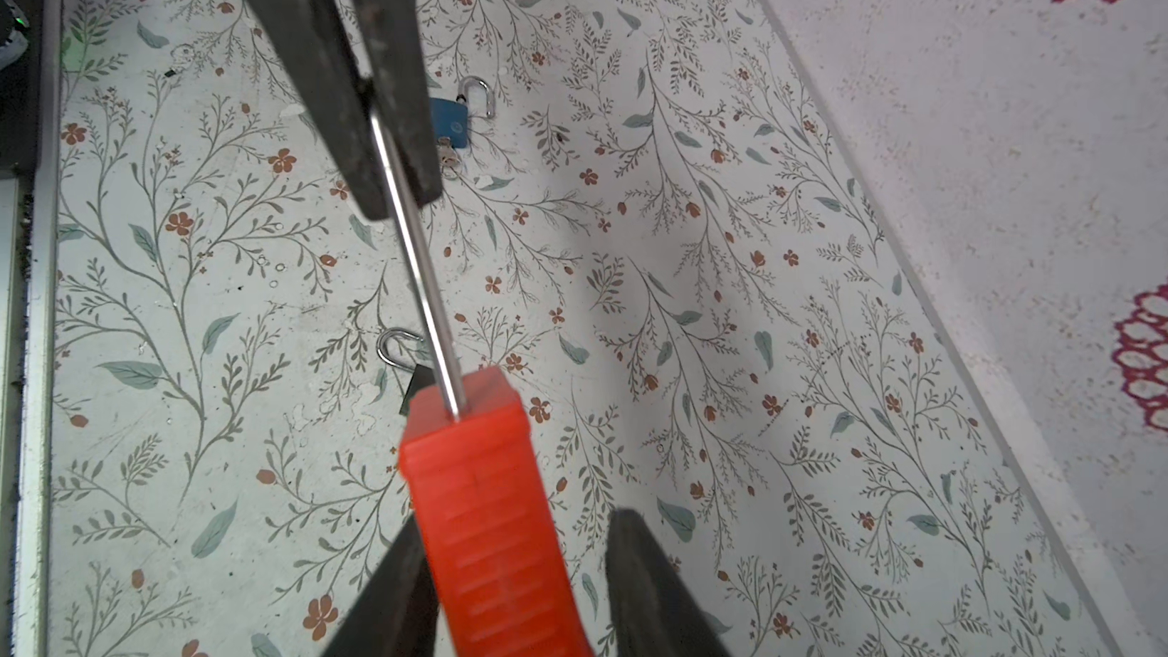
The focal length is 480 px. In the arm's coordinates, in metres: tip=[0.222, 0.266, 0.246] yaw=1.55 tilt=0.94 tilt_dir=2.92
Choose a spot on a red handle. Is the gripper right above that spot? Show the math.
Red handle: at (497, 514)
Going straight down, the gripper lands at: (521, 535)
Gap right in the picture ≈ -0.010 m
Gap up in the picture ≈ 0.004 m
Picture right, in the arm's axes = (cos(yaw), sin(yaw)) = (cos(1.55), sin(1.55)) = (0.021, 1.000)
Picture up, in the arm's axes = (-sin(yaw), cos(yaw)) = (-1.000, 0.021)
Move = gap right × picture right + gap up × picture up = -0.010 × (0.021, 1.000) + 0.004 × (-1.000, 0.021) = (-0.004, -0.010) m
Target = tip + move = (0.222, 0.266) + (-0.004, -0.010) = (0.218, 0.256) m
Distance to move = √((-0.004)² + (-0.010)²) = 0.011 m
Lined up (within 0.02 m)? 0.011 < 0.02, so yes
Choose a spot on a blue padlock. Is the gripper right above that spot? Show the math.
Blue padlock: at (450, 116)
Going straight down, the gripper lands at: (521, 535)
Gap right in the picture ≈ -0.004 m
Gap up in the picture ≈ 0.277 m
Picture right, in the arm's axes = (cos(yaw), sin(yaw)) = (cos(1.55), sin(1.55)) = (0.021, 1.000)
Picture up, in the arm's axes = (-sin(yaw), cos(yaw)) = (-1.000, 0.021)
Move = gap right × picture right + gap up × picture up = -0.004 × (0.021, 1.000) + 0.277 × (-1.000, 0.021) = (-0.277, 0.002) m
Target = tip + move = (0.222, 0.266) + (-0.277, 0.002) = (-0.055, 0.268) m
Distance to move = √((-0.277)² + 0.002²) = 0.277 m
Lined up (within 0.02 m)? 0.277 ≥ 0.02, so no
